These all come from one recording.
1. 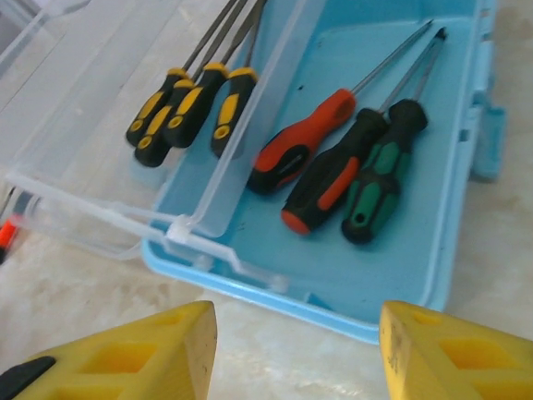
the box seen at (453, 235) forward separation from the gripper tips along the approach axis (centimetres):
4.8
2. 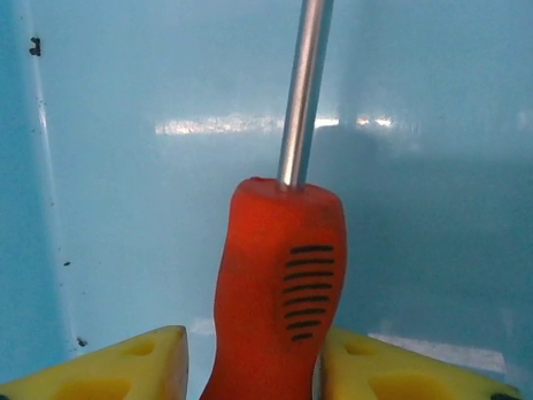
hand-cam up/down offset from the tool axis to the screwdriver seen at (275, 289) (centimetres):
2.7 up
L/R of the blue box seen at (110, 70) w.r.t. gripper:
left
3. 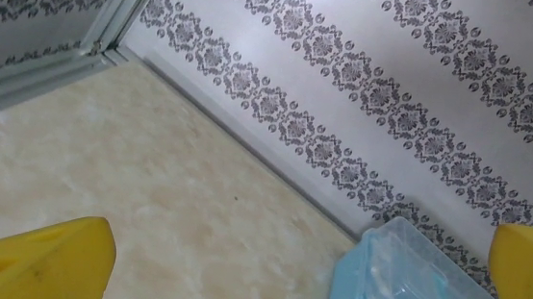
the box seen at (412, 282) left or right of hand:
right
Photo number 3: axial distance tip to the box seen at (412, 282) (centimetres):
22.4
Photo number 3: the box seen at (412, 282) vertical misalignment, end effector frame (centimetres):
29.8 down
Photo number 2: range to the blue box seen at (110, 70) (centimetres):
11.5
